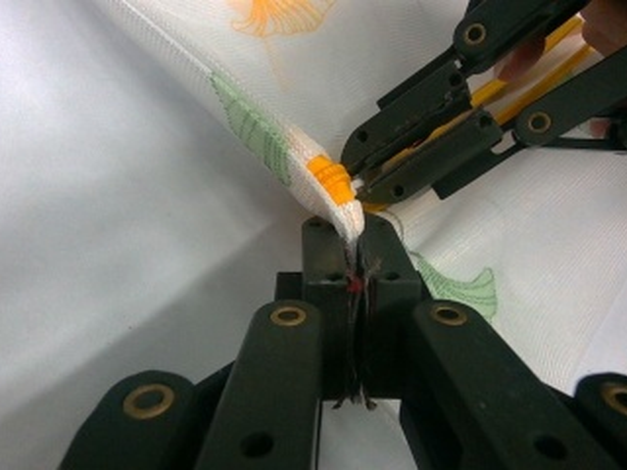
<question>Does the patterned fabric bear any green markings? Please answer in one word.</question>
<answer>Yes</answer>
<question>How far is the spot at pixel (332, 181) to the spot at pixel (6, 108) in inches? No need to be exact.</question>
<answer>4 inches</answer>
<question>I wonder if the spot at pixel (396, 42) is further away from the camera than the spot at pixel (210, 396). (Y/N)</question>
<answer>Y</answer>
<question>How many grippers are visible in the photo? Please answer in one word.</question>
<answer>Two</answer>
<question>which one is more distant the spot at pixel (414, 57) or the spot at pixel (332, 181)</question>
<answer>The spot at pixel (414, 57)</answer>
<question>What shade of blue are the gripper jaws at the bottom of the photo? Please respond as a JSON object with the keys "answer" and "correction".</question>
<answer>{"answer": null, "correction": "The gripper jaws at the bottom of the photo are not blue; they are black."}</answer>
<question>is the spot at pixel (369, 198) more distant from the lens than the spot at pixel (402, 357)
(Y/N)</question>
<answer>Y</answer>
